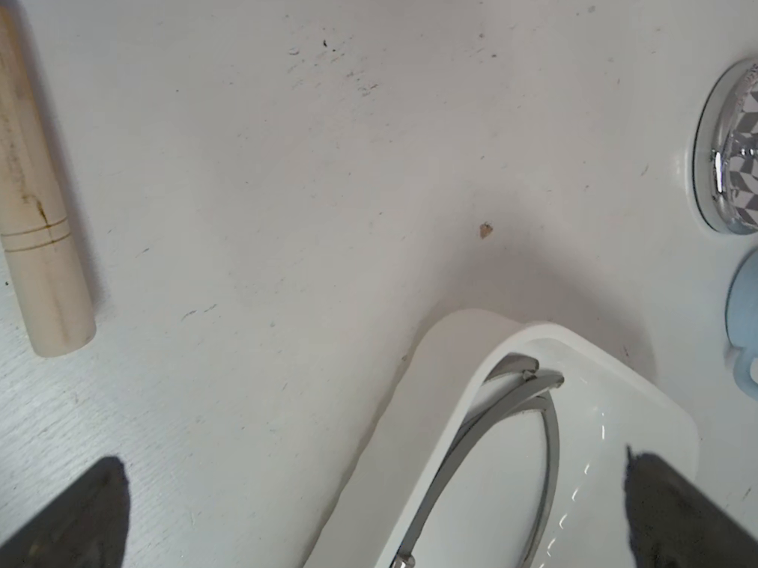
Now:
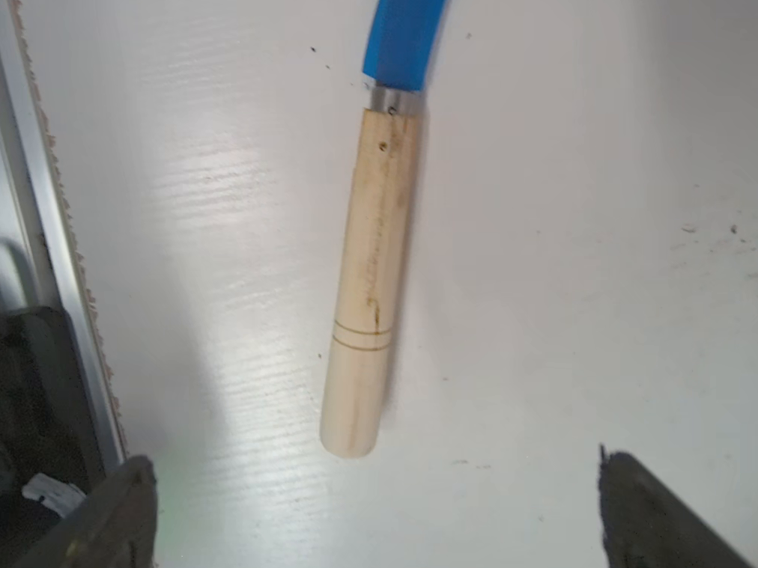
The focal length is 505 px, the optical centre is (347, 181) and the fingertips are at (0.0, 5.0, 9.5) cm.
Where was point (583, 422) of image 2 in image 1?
[272, 232]
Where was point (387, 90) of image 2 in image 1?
out of view
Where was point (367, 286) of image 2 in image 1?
[17, 184]
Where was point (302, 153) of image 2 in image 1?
out of view
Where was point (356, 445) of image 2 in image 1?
[73, 336]
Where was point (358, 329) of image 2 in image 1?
[26, 229]
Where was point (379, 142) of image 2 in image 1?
out of view
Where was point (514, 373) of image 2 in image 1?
[200, 217]
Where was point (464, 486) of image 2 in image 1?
[201, 332]
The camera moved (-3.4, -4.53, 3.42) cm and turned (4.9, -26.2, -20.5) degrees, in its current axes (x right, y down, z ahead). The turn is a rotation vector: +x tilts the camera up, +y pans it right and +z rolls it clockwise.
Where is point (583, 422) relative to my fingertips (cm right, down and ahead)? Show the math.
Same point in image 1: (272, 232)
Lens distortion: small, but non-square pixels can throw off triangulation
Depth ≈ 21.7 cm
Right of the camera ≈ 10.0 cm
Down from the camera ≈ 9.6 cm
From the fingertips = (right, down, depth) − fingertips = (10.0, 9.6, 21.7) − (0.0, 5.0, 9.5) = (10.0, 4.6, 12.2) cm
Would closing now pinch that exact spot? no
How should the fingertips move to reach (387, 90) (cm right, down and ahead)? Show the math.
Same point in image 1: out of view, so can't triangulate
Depth ≈ 19.2 cm
Right of the camera ≈ 1.5 cm
Down from the camera ≈ -3.3 cm
From the fingertips = (right, down, depth) − fingertips = (1.5, -3.3, 19.2) − (0.0, 5.0, 9.5) = (1.5, -8.3, 9.7) cm
Would closing now pinch that exact spot? no
